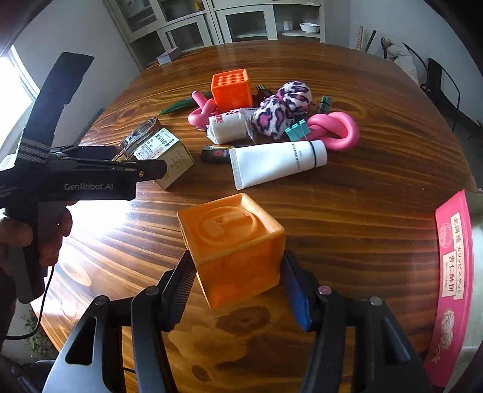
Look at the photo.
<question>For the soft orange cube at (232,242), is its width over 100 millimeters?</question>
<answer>No</answer>
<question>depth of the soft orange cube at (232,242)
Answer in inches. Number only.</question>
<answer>4.1</answer>
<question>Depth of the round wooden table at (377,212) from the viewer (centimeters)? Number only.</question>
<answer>15.3</answer>
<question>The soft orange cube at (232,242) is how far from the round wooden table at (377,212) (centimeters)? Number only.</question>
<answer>15.7</answer>
